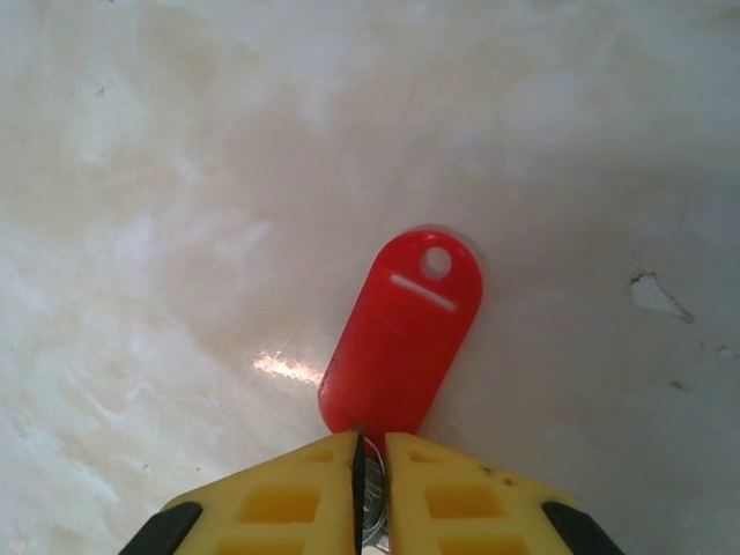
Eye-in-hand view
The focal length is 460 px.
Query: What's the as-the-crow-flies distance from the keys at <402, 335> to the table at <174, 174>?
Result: about 0.063 m
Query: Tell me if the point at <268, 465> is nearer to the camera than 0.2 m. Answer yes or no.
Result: yes
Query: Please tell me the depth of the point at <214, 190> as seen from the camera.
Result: about 0.100 m
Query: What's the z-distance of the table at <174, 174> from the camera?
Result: about 0.102 m
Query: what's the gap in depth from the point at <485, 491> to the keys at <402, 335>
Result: about 0.020 m
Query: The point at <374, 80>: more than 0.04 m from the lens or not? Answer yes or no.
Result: yes
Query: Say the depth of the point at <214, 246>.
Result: about 0.102 m
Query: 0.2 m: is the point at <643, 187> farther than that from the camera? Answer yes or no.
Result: no
